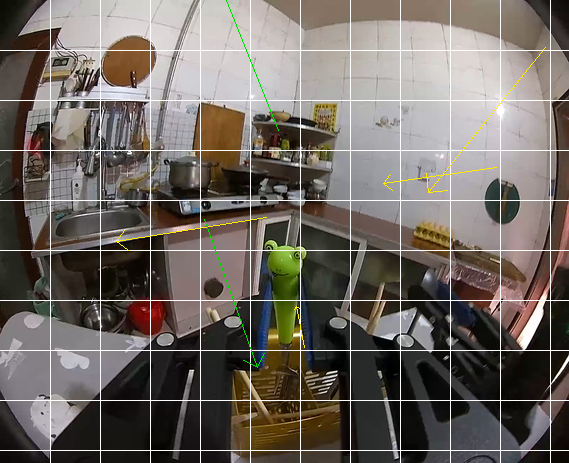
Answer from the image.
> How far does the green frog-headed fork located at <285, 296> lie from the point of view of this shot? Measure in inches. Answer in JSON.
{"value_in": 4.7}
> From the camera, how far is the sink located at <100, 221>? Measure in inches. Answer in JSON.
{"value_in": 30.1}
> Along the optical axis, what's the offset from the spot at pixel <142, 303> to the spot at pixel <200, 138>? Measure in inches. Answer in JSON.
{"value_in": 16.5}
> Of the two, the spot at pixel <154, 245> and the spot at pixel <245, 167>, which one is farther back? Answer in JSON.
{"value": "spot at pixel <245, 167>"}
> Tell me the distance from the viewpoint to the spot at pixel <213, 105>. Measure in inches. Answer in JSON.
{"value_in": 54.0}
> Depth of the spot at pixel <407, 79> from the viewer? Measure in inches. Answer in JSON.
{"value_in": 52.0}
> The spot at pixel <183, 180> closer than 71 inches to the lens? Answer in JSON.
{"value": true}
